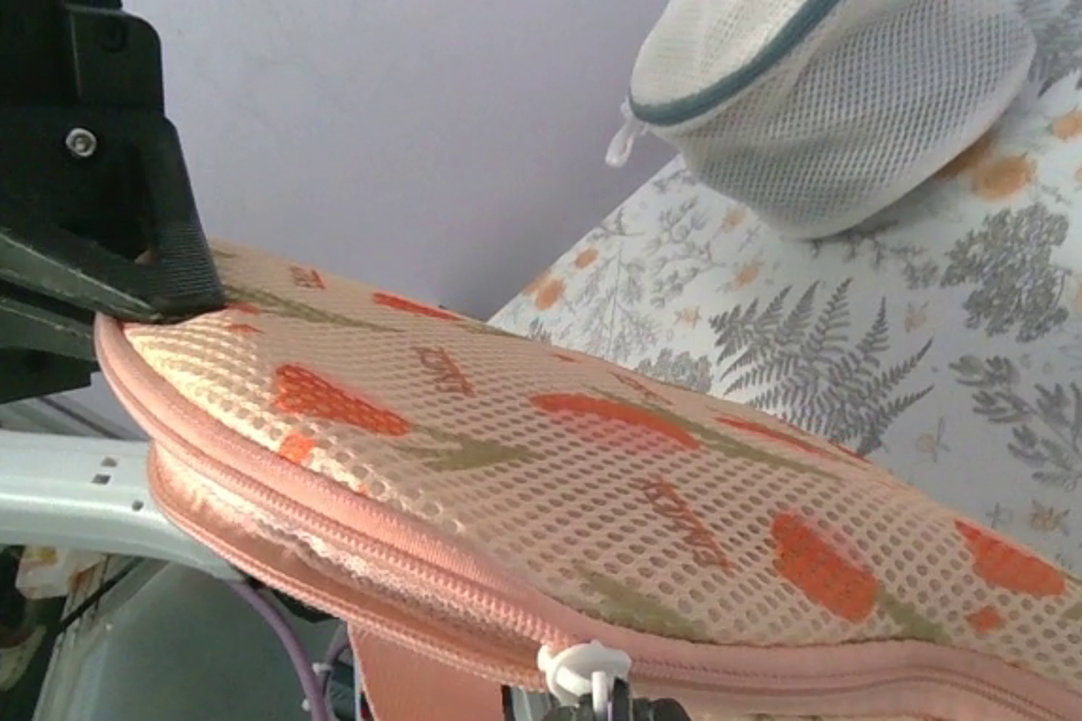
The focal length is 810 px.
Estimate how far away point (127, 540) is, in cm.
41.7
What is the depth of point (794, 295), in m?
0.461
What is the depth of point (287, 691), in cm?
56.1
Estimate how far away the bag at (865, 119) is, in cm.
40.8
